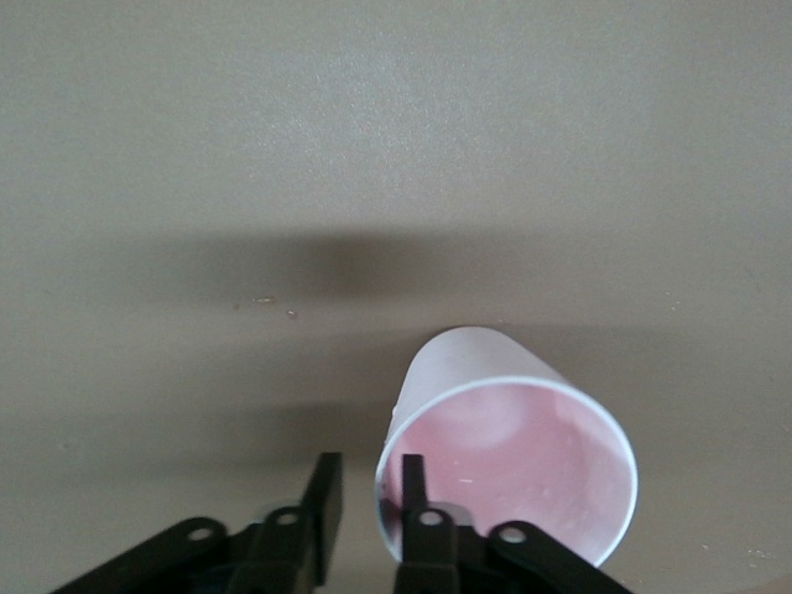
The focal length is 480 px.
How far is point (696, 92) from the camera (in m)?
0.194
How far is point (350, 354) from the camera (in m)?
0.211
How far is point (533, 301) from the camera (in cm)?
21.0
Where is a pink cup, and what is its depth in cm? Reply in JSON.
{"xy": [515, 444], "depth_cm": 19.7}
